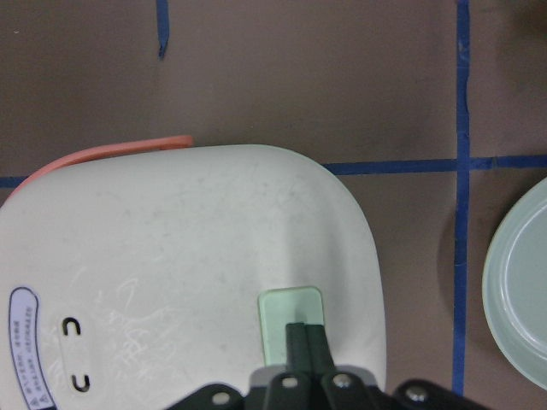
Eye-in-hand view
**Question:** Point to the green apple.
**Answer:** No green apple in view, so I can't say.

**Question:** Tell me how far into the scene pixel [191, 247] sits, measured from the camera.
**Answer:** In camera coordinates, pixel [191, 247] has a depth of 16.1 cm.

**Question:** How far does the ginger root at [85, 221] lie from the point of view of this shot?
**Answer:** I don't see any ginger root in this image.

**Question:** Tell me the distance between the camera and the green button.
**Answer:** In camera coordinates, the green button has a depth of 16.1 cm.

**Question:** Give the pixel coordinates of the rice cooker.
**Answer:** [189, 256]

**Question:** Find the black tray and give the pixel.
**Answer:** No black tray in view, so I can't say.

